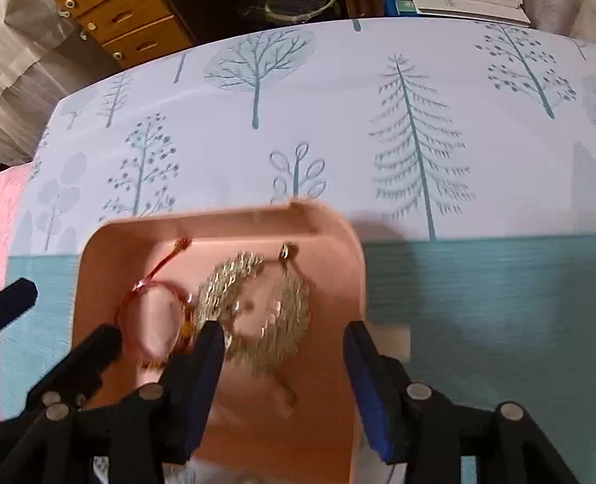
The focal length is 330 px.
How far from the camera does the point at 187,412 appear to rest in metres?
0.067

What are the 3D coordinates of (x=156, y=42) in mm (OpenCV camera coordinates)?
(-463, -668, 865)

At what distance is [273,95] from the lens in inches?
9.11

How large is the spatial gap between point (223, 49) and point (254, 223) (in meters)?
0.196

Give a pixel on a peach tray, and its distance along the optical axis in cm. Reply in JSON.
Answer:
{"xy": [335, 410], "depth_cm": 16.1}

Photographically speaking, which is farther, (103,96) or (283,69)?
(103,96)

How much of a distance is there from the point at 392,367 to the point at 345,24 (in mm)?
270

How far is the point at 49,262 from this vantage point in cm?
25.0

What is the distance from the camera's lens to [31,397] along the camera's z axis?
0.247 feet

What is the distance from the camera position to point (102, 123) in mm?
281

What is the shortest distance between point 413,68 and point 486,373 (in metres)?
0.213

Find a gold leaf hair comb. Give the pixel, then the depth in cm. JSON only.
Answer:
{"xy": [266, 309], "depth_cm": 18.8}

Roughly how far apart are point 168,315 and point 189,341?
0.025 meters

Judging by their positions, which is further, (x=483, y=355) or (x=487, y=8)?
(x=487, y=8)

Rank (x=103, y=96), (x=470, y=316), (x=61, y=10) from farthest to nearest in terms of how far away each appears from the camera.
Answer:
(x=61, y=10), (x=103, y=96), (x=470, y=316)

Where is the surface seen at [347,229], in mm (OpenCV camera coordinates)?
(21, -5, 139)

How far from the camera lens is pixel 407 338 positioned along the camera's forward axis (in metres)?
0.141

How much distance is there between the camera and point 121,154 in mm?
258

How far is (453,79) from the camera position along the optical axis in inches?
7.89

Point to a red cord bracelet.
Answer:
(154, 314)
